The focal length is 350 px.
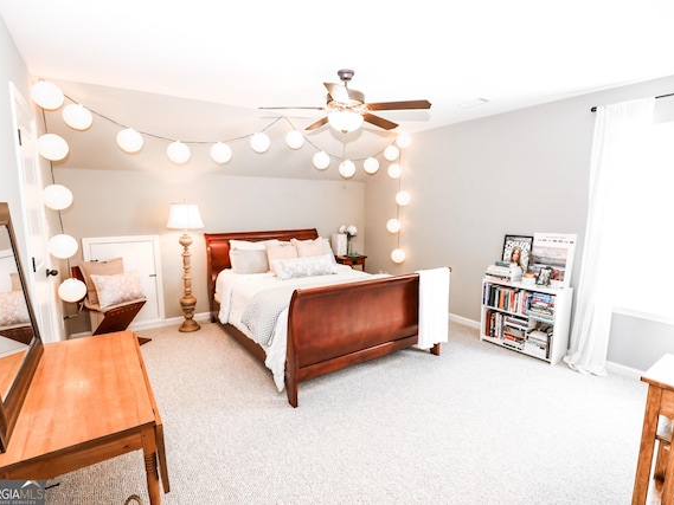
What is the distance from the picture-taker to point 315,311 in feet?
9.19

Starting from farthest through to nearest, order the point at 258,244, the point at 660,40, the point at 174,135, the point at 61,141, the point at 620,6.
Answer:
the point at 258,244 > the point at 174,135 > the point at 61,141 > the point at 660,40 > the point at 620,6

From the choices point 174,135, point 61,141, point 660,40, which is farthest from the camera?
point 174,135

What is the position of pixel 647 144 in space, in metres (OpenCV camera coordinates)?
(2.64, -0.91, 2.89)

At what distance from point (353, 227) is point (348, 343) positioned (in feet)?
9.73

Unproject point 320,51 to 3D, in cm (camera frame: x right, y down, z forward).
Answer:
(-11, -138, 241)

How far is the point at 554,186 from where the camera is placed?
3.51m

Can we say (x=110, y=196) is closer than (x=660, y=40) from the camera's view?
No

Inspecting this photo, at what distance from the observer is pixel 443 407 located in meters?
2.68

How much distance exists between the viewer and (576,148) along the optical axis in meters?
3.32

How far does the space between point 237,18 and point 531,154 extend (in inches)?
124

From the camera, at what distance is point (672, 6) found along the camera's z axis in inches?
71.2

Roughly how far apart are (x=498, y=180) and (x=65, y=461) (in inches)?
166

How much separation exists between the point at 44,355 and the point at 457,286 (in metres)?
4.14

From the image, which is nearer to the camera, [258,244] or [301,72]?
[301,72]

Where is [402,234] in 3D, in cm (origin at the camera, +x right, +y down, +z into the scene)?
(100, -27, 532)

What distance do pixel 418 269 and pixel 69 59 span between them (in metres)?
4.33

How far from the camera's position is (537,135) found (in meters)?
3.61

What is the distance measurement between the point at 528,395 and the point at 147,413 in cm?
283

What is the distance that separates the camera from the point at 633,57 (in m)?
2.46

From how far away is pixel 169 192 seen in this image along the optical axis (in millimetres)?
4443

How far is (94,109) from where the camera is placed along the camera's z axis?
3313 millimetres

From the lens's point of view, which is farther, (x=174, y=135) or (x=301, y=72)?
(x=174, y=135)
